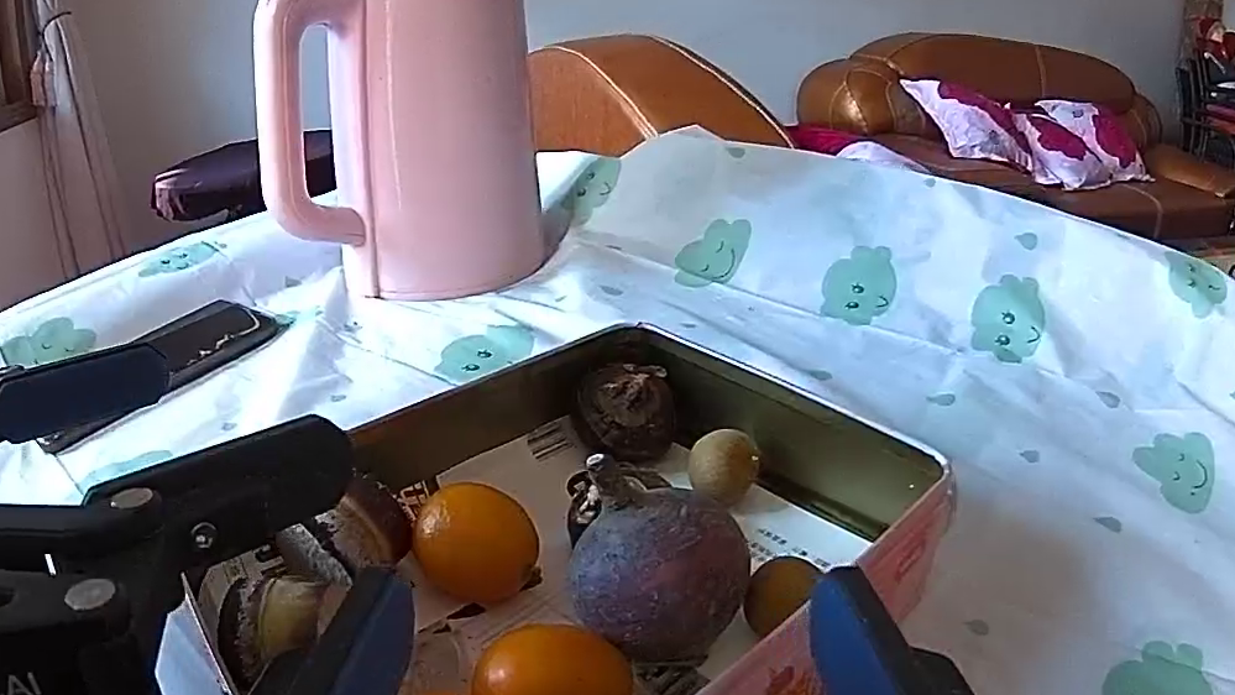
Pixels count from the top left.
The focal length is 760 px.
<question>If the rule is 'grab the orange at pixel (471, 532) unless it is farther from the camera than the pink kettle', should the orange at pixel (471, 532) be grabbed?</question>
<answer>Yes</answer>
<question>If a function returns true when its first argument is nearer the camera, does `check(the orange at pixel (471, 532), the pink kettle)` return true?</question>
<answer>Yes</answer>
